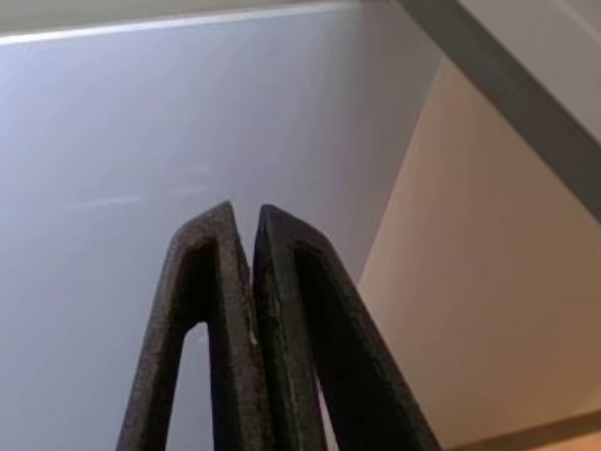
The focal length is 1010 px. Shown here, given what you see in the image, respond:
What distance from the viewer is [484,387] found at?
1.126 meters

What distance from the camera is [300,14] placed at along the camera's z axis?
0.579m

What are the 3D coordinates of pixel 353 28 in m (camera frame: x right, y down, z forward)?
(0.028, -0.114, 0.602)

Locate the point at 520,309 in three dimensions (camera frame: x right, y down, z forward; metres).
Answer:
(0.212, 0.084, 1.030)

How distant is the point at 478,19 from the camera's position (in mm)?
508

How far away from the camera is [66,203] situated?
59.7 cm

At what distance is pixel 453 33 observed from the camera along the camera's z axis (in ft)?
1.734

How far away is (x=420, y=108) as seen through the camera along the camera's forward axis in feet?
2.223

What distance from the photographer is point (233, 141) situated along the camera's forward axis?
24.48 inches

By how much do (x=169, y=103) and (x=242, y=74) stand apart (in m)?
0.046

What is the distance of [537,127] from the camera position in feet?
1.588

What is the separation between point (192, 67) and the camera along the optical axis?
1.869ft

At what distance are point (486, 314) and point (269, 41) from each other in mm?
499

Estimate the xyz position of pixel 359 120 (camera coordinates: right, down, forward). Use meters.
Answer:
(0.035, -0.066, 0.660)
